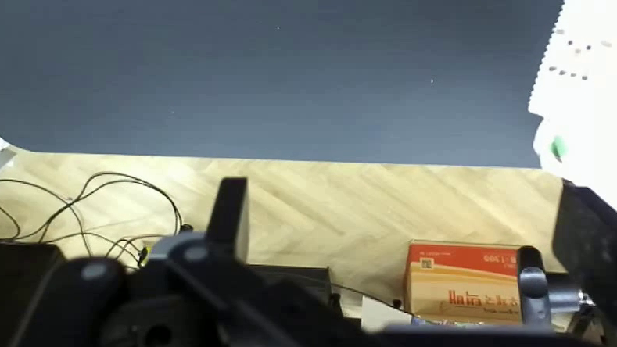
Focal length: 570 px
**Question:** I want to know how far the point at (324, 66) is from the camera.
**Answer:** It's about 0.593 meters away.

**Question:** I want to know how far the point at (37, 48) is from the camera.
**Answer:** It's about 0.617 meters away.

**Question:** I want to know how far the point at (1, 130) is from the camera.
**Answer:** It's about 0.723 meters away.

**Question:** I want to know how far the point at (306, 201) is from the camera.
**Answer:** It's about 1.978 meters away.

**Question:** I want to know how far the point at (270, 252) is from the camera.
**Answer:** It's about 2.227 meters away.

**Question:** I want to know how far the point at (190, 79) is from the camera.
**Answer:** It's about 0.625 meters away.

